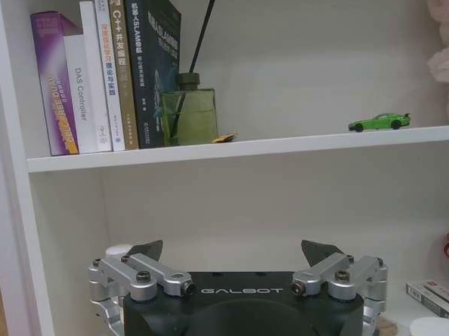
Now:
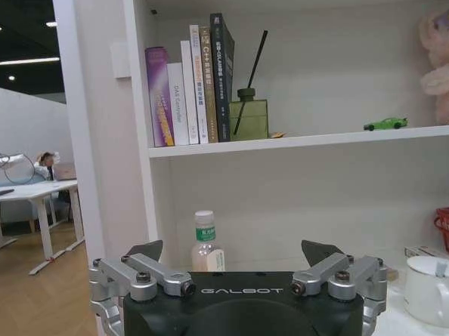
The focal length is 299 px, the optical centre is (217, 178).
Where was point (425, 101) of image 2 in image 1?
[434, 93]
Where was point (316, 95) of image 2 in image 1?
[290, 85]
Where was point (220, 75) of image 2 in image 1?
[139, 52]
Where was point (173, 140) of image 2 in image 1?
[76, 145]
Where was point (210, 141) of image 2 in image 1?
[127, 147]
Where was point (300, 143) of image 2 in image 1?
[250, 151]
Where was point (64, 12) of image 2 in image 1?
out of view
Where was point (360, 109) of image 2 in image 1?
[347, 104]
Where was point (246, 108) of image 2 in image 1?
[186, 100]
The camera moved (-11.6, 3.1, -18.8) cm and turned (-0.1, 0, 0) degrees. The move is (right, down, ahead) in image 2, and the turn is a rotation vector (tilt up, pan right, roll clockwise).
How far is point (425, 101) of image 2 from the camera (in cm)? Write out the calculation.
In image 1: (434, 93)
Lens distortion: small
With the camera's turn undone = (434, 93) rotated by (0.1, 0, 0) degrees = (434, 92)
Parallax in x = 434 - 425 = 9 px, too small to triangulate
Estimated depth: about 79.4 cm
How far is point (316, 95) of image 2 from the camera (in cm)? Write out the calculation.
In image 1: (290, 85)
Lens distortion: small
With the camera's turn undone = (290, 85) rotated by (0.1, 0, 0) degrees = (290, 84)
Parallax in x = 290 - 316 = -26 px
Pixels from centre = 290 - 217 = 73 px
Depth = (focal length * move right - pixels from centre * move ahead) / parallax = (299 * (-11.6) - 73 * (-18.8)) / (-26) = (-3468.4 - (-1372.4)) / (-26) = -2096 / (-26) = 80.6 cm
